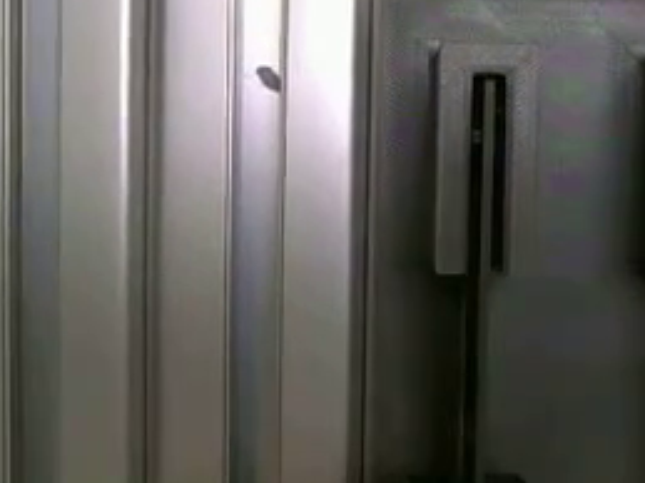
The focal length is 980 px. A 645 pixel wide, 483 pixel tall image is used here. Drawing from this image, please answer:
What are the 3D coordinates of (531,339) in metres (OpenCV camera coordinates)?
(0.036, 0.017, 0.169)

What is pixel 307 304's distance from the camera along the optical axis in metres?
0.18

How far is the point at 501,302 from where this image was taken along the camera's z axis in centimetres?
16.9

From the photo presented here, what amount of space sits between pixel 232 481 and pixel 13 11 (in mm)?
94

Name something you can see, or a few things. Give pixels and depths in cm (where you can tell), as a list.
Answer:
- grey holder block (586,424): 17.0 cm
- ram (469,347)

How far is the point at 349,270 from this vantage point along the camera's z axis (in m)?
0.18

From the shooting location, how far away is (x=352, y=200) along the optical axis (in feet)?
0.57

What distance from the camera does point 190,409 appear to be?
18.1 cm

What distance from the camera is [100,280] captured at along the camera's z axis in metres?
0.18

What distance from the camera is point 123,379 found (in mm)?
181

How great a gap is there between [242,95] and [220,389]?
0.05m

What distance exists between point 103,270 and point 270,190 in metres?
0.03

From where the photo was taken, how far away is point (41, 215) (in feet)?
0.59

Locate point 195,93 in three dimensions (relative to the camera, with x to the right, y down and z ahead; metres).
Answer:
(-0.023, -0.027, 0.176)

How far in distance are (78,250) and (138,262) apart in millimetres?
11
